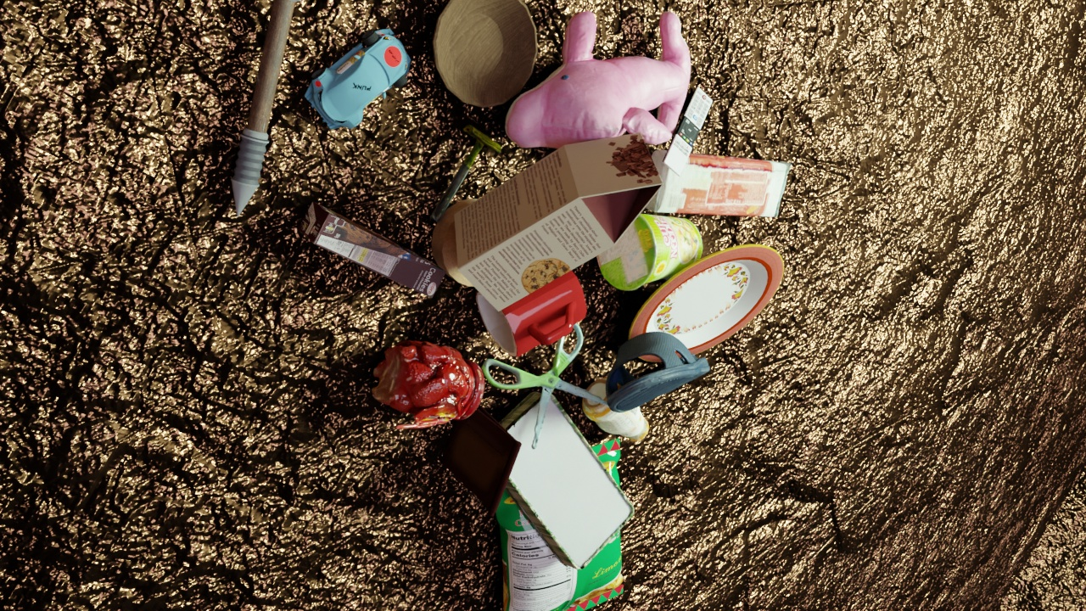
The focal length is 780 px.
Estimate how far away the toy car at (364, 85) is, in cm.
73.5
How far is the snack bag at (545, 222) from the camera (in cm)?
77.3
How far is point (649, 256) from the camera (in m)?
0.916
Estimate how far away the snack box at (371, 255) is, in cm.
78.7
